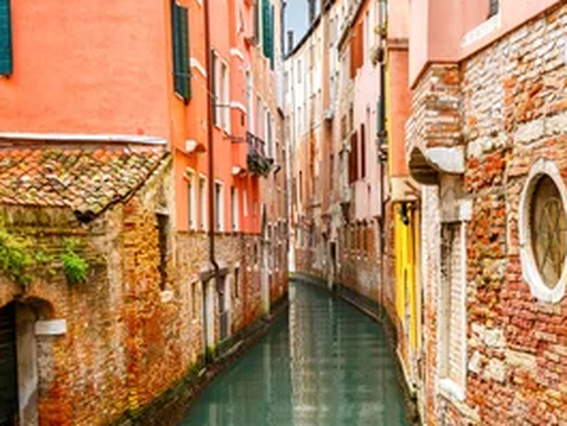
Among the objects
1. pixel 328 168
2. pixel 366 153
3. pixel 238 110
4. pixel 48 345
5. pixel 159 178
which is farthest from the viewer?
pixel 328 168

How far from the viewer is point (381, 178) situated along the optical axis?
23.2 meters

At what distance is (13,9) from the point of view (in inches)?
531

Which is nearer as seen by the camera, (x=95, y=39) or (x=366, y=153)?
(x=95, y=39)

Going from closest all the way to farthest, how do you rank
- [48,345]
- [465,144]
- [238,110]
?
[465,144] → [48,345] → [238,110]

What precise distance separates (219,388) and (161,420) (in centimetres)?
357

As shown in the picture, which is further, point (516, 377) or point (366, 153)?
point (366, 153)

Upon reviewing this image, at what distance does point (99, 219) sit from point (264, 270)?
49.7 ft

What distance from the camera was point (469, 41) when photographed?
6.98 metres

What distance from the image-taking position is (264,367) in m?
18.9

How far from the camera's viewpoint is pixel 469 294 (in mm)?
7094

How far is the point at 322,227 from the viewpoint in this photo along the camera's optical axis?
41.6m

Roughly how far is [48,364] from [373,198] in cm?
1702

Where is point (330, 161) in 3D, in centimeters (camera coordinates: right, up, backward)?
(214, 224, -3791)

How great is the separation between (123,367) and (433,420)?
15.1ft

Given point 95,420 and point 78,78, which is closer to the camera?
point 95,420

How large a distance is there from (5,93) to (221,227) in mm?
6805

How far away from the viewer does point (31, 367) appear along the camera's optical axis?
9.80 m

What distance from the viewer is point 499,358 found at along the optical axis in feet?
20.7

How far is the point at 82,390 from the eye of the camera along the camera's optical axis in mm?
10253

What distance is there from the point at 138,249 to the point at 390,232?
10.4 metres

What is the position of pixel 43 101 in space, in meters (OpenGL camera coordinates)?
(-3.49, 1.60, -13.33)

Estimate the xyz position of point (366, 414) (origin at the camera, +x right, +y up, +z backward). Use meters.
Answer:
(1.41, -3.42, -14.08)
